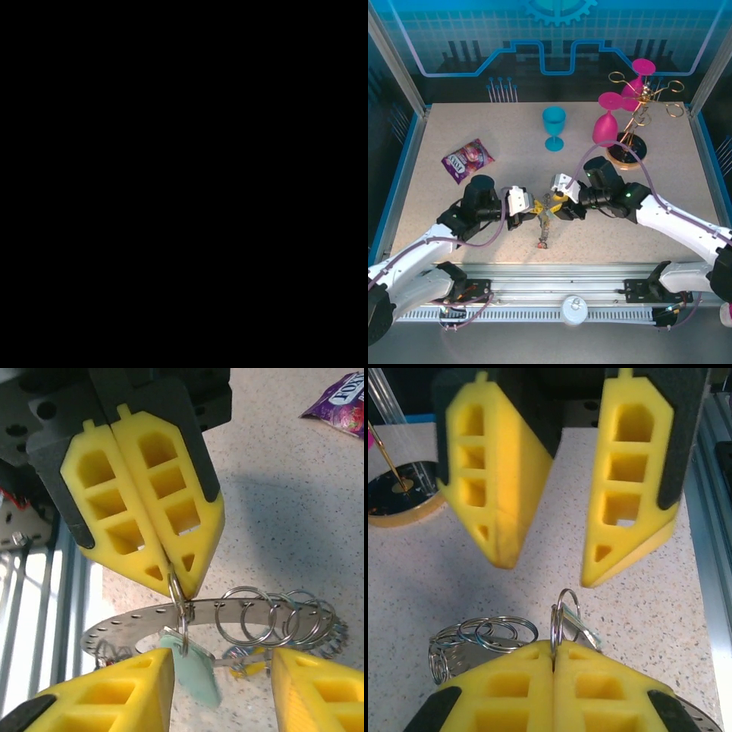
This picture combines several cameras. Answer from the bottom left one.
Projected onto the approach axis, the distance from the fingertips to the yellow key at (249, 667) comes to 12.3 cm.
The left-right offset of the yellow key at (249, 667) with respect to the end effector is 2.6 cm right.
